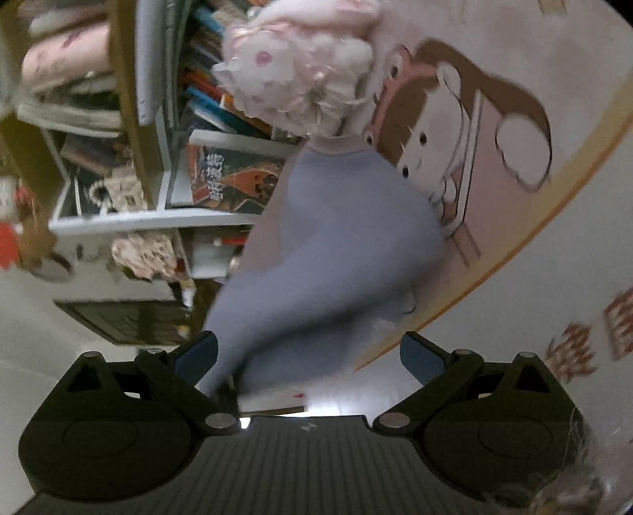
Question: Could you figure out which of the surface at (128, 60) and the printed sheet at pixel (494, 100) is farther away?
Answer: the surface at (128, 60)

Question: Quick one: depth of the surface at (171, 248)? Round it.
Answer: 0.68 metres

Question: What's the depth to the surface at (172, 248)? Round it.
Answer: 0.68 metres

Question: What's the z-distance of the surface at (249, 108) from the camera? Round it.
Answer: 0.34 metres

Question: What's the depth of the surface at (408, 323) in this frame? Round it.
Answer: 0.24 metres

